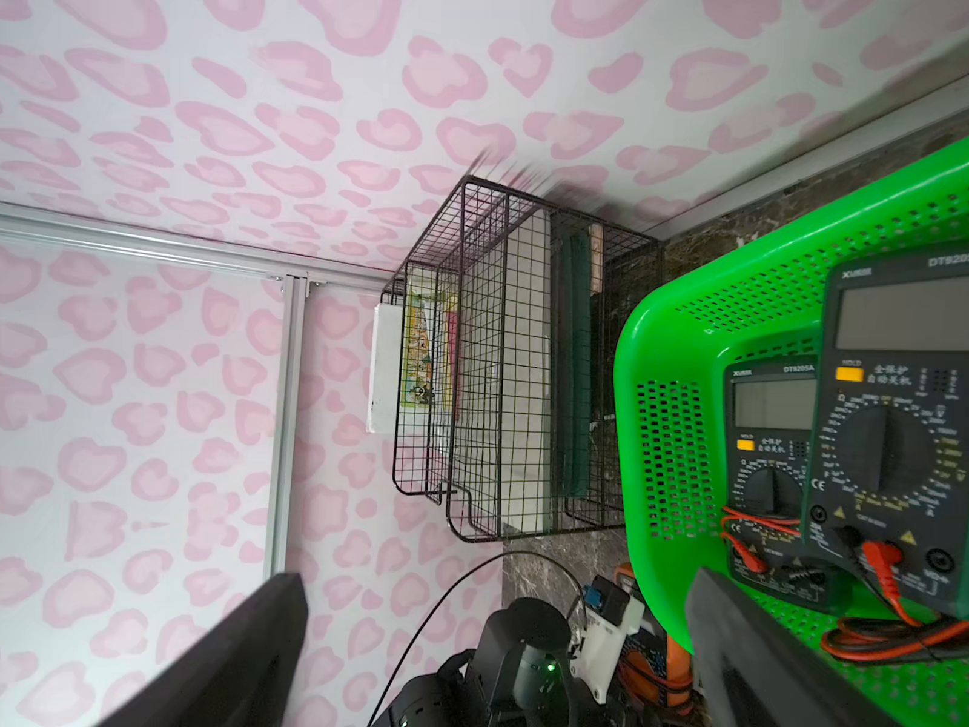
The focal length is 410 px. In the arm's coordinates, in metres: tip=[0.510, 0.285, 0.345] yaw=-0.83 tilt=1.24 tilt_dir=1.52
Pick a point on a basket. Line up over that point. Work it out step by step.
Basket: pixel (678, 341)
Going straight down, the gripper lands at: (943, 544)
Error right in the picture ≈ -0.152 m
Error up in the picture ≈ 0.145 m
Picture right, in the arm's axes = (cos(yaw), sin(yaw)) = (cos(-0.83), sin(-0.83)) = (0.675, -0.738)
Picture up, in the arm's axes = (-sin(yaw), cos(yaw)) = (0.738, 0.675)
Move = error right × picture right + error up × picture up = -0.152 × (0.675, -0.738) + 0.145 × (0.738, 0.675) = (0.004, 0.210) m
New position = tip + move = (0.510, 0.285) + (0.004, 0.210) = (0.514, 0.495) m
Length of the move = √(0.004² + 0.210²) = 0.210 m
Already lined up (within 0.02 m)? 0.210 ≥ 0.02, so no
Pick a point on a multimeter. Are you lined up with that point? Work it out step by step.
Multimeter: pixel (932, 316)
Going straight down, the gripper lands at: (943, 544)
Error right in the picture ≈ 0.019 m (as if seen from straight overhead; perspective puts the point's pixel left of the landing spot)
Error up in the picture ≈ 0.102 m
Picture right, in the arm's axes = (cos(yaw), sin(yaw)) = (cos(-0.83), sin(-0.83)) = (0.675, -0.738)
Picture up, in the arm's axes = (-sin(yaw), cos(yaw)) = (0.738, 0.675)
Move = error right × picture right + error up × picture up = 0.019 × (0.675, -0.738) + 0.102 × (0.738, 0.675) = (0.088, 0.055) m
New position = tip + move = (0.510, 0.285) + (0.088, 0.055) = (0.598, 0.340) m
Length of the move = √(0.088² + 0.055²) = 0.104 m
Lined up (within 0.02 m)? 0.104 ≥ 0.02, so no
